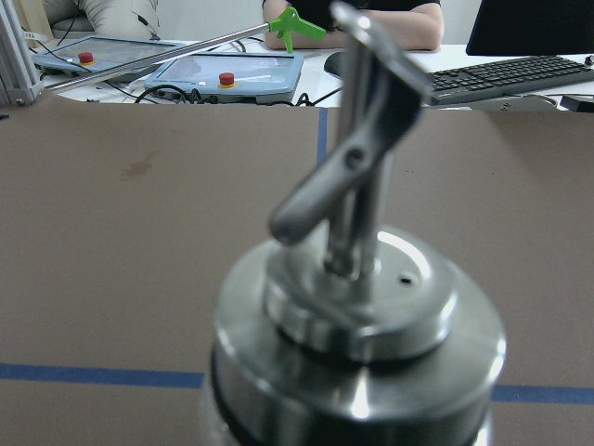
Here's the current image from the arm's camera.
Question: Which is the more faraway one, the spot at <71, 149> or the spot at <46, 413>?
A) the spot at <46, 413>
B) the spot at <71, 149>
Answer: B

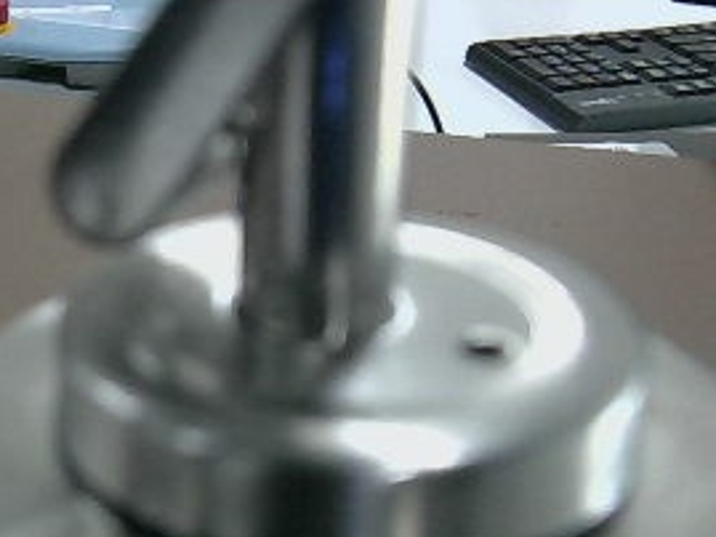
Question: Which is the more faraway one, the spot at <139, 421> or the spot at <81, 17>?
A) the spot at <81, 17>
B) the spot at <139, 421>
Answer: A

